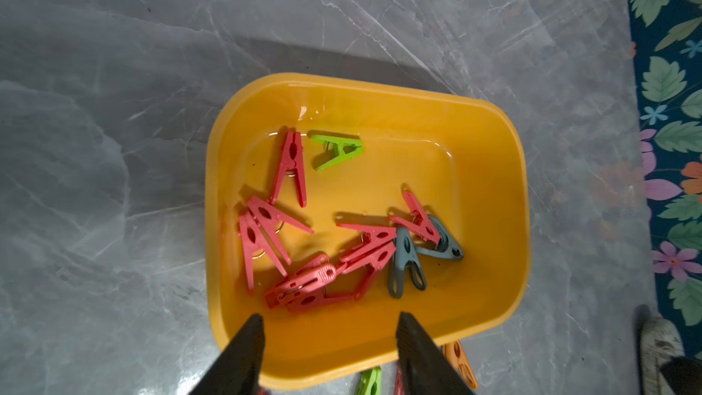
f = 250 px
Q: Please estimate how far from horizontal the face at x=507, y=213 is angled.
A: approx. 84°
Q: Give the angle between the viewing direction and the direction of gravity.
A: approx. 25°
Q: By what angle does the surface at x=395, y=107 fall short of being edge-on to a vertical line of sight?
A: approx. 6°
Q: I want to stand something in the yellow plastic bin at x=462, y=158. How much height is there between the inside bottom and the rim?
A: approx. 64 millimetres
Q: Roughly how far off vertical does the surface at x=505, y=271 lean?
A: approx. 5°
